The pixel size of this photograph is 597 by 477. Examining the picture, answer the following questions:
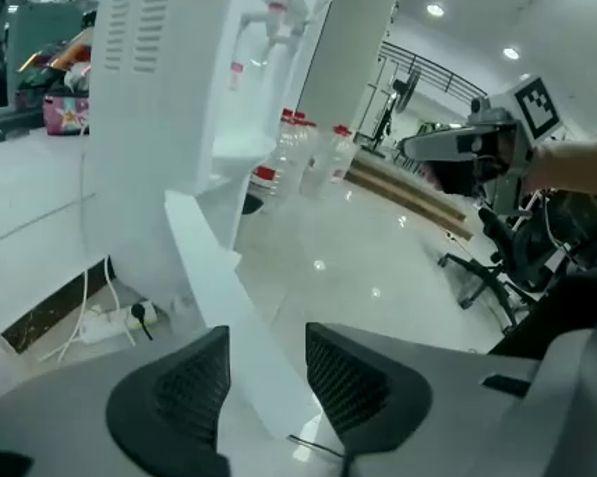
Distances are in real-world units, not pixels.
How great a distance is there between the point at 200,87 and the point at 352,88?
1.461 metres

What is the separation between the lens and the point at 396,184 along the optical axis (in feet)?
7.625

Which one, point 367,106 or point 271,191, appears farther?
point 367,106

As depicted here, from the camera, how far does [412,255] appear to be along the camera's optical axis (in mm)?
1252

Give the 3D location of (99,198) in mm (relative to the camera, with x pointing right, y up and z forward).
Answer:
(-385, 75, 298)

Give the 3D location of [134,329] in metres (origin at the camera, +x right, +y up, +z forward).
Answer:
(-0.373, -0.223, 0.382)

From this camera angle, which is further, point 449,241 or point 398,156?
point 398,156

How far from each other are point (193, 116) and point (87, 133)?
0.345m

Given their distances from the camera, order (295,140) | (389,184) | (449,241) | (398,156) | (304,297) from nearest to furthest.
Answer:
(304,297) < (295,140) < (449,241) < (389,184) < (398,156)

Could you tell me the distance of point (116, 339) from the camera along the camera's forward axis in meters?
0.347

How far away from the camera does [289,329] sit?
57.8 centimetres

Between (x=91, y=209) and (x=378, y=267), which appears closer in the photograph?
(x=91, y=209)

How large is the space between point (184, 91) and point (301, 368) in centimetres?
60.5

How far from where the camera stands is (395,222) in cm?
163.5

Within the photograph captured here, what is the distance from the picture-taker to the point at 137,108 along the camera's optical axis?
7.91 inches

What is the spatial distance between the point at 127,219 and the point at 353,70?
158.7 centimetres

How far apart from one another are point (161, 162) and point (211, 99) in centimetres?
11.5

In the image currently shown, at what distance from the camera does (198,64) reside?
0.172m

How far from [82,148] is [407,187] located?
268.8cm

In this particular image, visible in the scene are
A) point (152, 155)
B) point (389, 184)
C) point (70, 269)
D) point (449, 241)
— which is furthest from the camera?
point (389, 184)

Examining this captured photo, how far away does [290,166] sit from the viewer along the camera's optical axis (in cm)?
101.6

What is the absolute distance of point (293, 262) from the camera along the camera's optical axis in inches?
32.56

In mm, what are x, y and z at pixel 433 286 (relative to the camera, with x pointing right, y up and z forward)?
(719, -257, 1052)
